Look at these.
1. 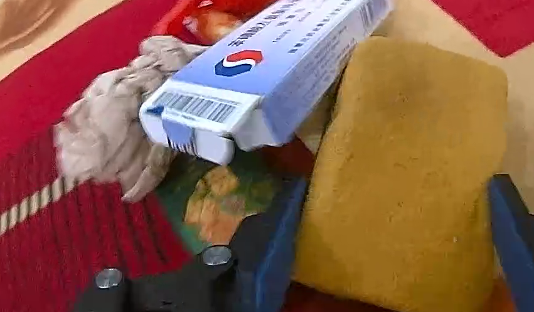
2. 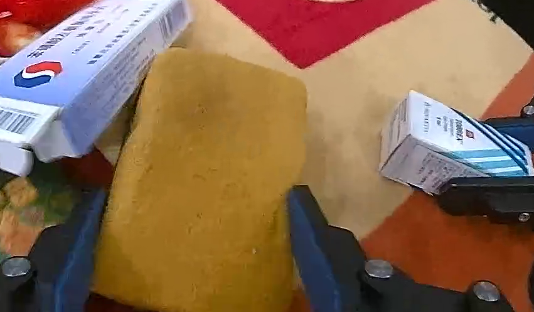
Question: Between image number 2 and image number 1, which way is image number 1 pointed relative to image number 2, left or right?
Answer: left

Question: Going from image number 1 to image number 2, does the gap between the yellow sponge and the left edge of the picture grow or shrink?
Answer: shrink

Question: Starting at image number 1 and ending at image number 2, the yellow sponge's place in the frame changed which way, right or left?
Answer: left

